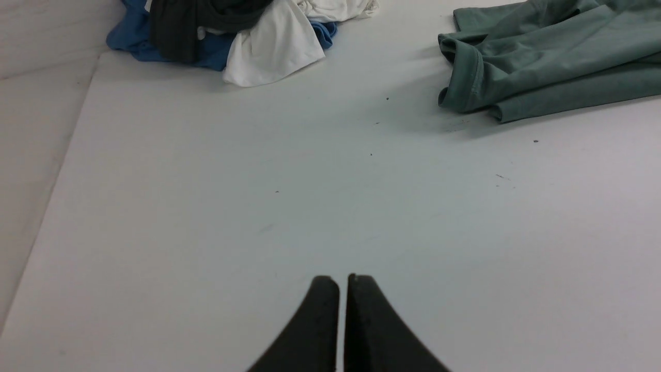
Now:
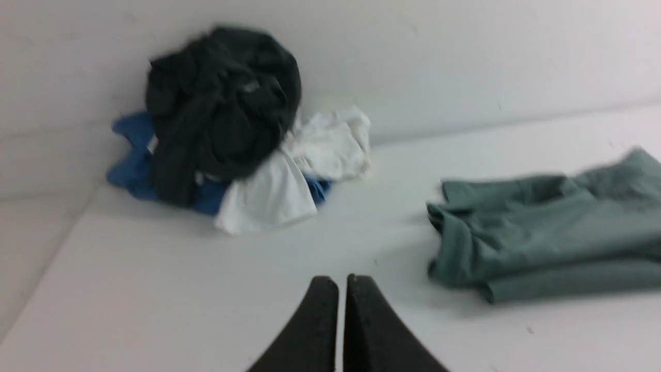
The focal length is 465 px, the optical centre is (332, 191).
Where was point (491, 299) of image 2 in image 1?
[500, 118]
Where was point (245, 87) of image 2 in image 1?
out of view
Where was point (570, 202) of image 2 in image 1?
[586, 19]
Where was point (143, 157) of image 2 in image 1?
[141, 17]
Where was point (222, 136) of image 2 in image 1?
out of view
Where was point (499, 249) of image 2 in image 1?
[510, 71]
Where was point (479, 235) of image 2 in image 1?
[491, 60]
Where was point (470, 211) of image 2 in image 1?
[482, 37]
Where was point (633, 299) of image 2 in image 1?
[642, 108]
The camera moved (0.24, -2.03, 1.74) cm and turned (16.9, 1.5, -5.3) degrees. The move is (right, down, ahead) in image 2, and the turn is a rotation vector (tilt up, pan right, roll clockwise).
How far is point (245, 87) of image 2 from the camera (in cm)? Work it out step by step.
In image 1: out of view, so can't triangulate
Depth by eye: about 67.7 cm
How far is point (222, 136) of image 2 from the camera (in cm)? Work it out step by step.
In image 1: out of view, so can't triangulate
Depth by eye: about 64.6 cm
